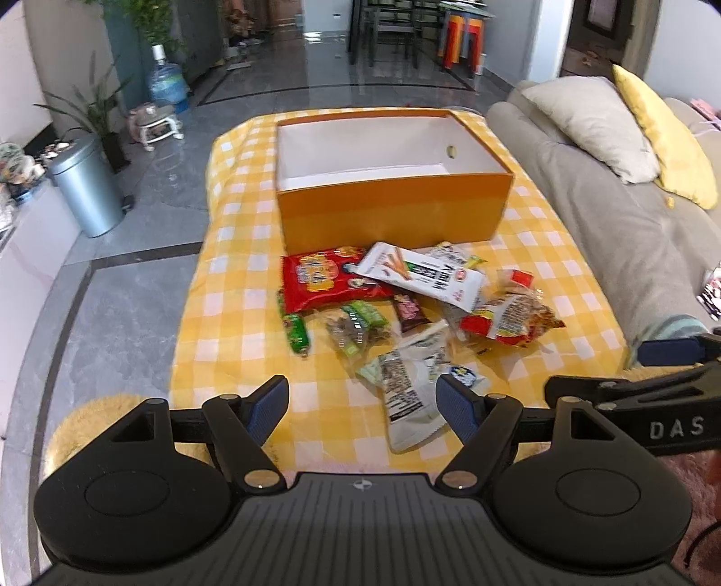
1. Please determine how far apart the yellow checked cloth @ 235,289 and the metal bin @ 88,189 are. Measure in cm. Answer in a sentence.
The metal bin @ 88,189 lies at a distance from the yellow checked cloth @ 235,289 of about 114.2 centimetres.
2. Can you measure the white stick-snack pack @ 423,275 to the green sausage @ 295,334 in cm? Answer in a sentence.
Measured in 3D, the distance from the white stick-snack pack @ 423,275 to the green sausage @ 295,334 is 15.3 centimetres.
3. Looking at this photo, what's the depth of the grey-white pouch @ 410,383 in cm? Answer in a sentence.
By my estimate, the grey-white pouch @ 410,383 is 27.5 centimetres from the camera.
4. Along the optical axis, what's the offset from the red bag @ 324,279 to the grey sofa @ 609,216 in cm? Answer in a sentence.
The grey sofa @ 609,216 is more remote from the camera than the red bag @ 324,279 by 18.5 centimetres.
